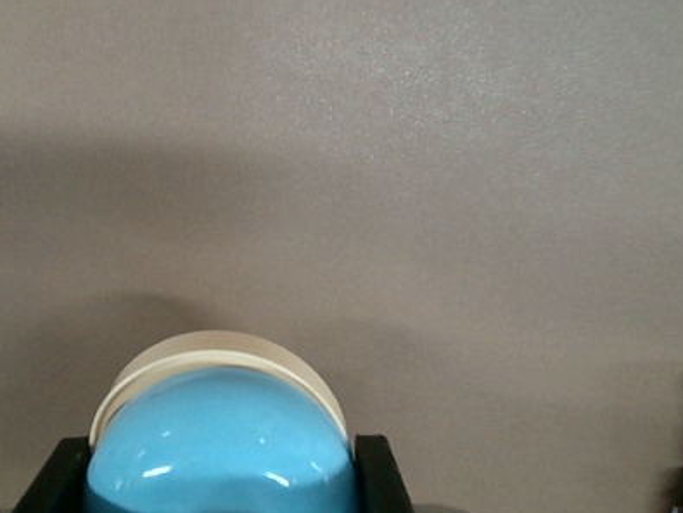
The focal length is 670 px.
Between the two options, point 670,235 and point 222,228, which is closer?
point 222,228

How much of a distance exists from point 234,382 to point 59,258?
0.303 feet

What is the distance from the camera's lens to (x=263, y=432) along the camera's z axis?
5.02 inches

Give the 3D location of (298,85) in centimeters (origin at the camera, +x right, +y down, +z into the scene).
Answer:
(-1.3, -5.1, 19.6)

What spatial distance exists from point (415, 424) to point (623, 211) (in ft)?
0.307

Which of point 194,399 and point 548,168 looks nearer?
point 194,399

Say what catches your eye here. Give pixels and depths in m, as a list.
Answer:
- blue bell [222, 487]: 0.122 m

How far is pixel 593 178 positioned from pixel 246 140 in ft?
0.354

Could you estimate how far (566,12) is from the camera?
20.4 cm

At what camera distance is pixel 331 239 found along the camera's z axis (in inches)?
8.14

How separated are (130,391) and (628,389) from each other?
163 mm

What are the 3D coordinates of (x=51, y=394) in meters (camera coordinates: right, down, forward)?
(-0.092, 0.044, 0.204)

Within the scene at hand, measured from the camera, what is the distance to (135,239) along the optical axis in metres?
0.199

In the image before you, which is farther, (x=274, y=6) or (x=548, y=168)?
(x=548, y=168)

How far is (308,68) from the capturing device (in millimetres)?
195

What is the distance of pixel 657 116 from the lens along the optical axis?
0.214 meters

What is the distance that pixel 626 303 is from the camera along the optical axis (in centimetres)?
22.4

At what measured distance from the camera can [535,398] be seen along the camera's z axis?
226 mm
